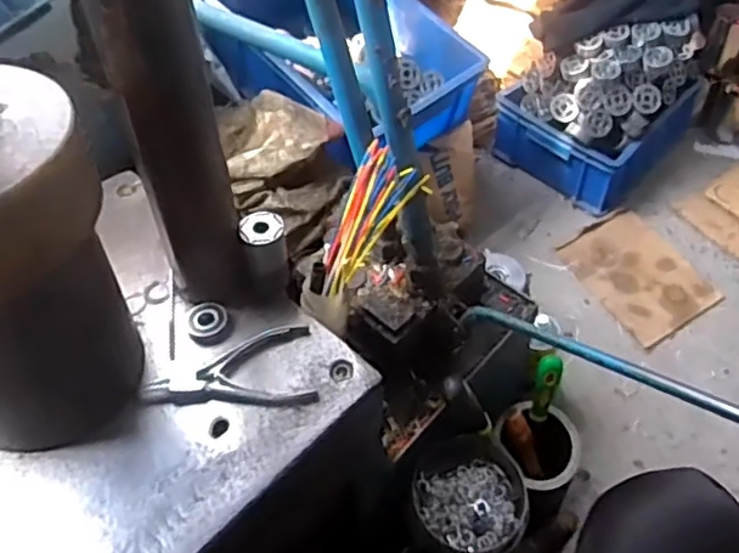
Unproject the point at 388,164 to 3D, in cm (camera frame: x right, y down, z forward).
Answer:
(2.1, -10.9, 66.1)

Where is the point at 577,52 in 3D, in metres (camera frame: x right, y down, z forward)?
(0.391, -0.417, 1.209)

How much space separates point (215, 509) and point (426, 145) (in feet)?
2.479

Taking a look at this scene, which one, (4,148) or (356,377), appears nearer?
(4,148)

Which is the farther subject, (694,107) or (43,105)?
(694,107)

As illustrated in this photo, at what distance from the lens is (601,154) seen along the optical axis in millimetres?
1222

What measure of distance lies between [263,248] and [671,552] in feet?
1.313

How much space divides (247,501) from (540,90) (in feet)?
3.275

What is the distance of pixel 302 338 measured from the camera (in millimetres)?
636

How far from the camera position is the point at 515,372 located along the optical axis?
1.053 metres

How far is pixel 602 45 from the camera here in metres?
1.187

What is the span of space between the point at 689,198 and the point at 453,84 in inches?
23.41

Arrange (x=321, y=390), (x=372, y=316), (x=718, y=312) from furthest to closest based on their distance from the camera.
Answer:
1. (x=718, y=312)
2. (x=372, y=316)
3. (x=321, y=390)

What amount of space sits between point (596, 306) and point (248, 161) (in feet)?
2.181

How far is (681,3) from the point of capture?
114.5 cm

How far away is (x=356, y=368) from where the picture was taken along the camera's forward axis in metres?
0.614

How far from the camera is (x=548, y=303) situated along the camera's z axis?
47.97 inches

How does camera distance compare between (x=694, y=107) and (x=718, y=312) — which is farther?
(x=694, y=107)

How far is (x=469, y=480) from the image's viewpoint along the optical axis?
32.16 inches

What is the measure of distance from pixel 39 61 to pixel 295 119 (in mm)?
302

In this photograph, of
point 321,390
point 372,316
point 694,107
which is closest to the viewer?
point 321,390

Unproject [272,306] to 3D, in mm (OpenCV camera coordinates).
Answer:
(-83, 24, 654)

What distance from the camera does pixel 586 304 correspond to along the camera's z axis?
1185 mm
